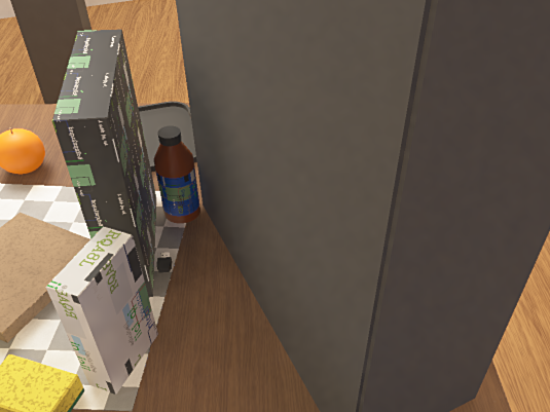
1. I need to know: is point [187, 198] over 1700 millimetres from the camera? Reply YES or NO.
NO
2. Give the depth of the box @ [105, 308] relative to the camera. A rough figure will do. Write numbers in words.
Five hundred seventy-eight millimetres
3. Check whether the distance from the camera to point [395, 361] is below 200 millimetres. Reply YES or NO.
NO
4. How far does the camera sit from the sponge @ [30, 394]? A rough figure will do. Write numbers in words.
Six hundred ten millimetres
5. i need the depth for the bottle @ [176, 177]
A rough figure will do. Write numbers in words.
Eight hundred millimetres
